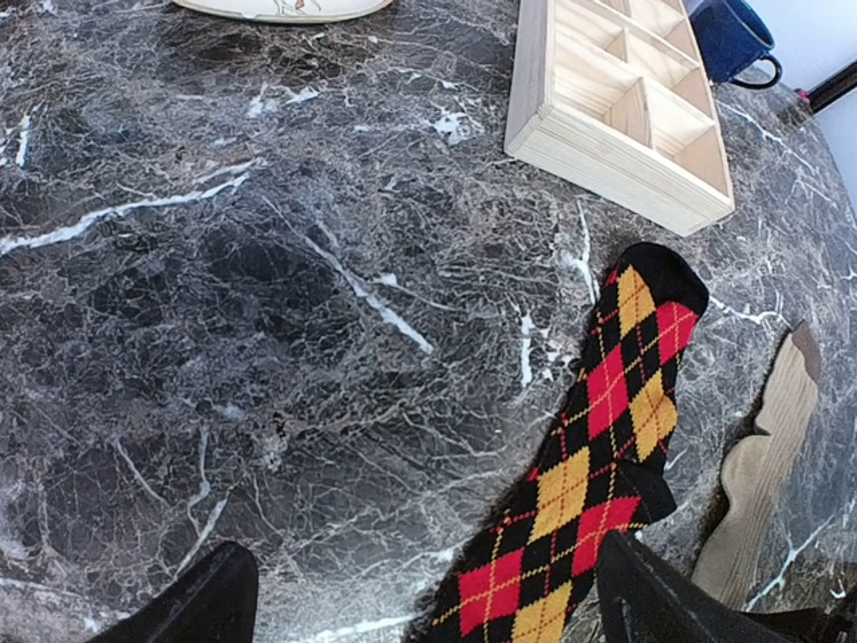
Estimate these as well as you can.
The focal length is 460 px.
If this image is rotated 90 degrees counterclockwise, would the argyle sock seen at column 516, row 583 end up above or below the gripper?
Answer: Above.
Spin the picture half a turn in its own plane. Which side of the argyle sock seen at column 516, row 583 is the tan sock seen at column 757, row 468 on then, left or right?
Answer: Left.
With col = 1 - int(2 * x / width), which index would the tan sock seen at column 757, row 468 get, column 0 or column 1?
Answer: Column 0.
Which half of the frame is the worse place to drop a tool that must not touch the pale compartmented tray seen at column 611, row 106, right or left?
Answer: Right.
